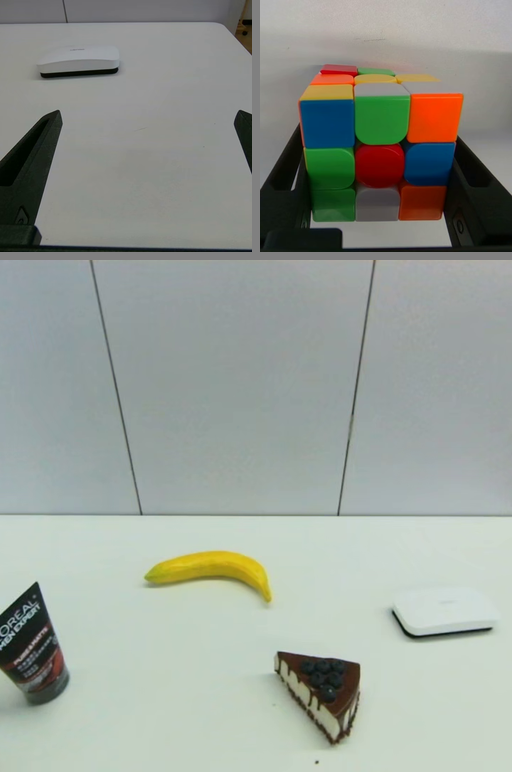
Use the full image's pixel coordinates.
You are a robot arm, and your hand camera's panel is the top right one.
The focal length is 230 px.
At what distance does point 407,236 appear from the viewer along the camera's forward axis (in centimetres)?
18.3

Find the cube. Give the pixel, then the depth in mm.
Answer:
(379, 147), 88 mm

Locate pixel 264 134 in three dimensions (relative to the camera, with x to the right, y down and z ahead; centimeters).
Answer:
(-8.0, 0.6, 13.9)

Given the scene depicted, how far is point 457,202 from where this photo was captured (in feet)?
0.299

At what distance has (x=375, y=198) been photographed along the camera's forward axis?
0.098m

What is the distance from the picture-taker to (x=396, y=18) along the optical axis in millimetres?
129

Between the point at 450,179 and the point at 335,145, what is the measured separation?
1.98 inches

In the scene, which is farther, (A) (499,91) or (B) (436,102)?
(A) (499,91)

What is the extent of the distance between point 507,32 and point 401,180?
10.9 cm

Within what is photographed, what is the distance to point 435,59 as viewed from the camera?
0.140 m

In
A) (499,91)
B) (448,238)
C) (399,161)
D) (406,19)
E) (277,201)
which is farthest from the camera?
(448,238)

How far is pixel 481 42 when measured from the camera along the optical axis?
14.1 centimetres

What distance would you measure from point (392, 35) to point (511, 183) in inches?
5.43

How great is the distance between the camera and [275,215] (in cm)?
6.6

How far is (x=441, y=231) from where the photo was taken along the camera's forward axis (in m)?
0.186

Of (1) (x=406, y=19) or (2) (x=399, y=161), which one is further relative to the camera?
(1) (x=406, y=19)

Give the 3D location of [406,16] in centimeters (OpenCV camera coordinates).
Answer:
(1.1, -6.2, 13.0)

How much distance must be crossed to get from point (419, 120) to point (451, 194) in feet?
0.115
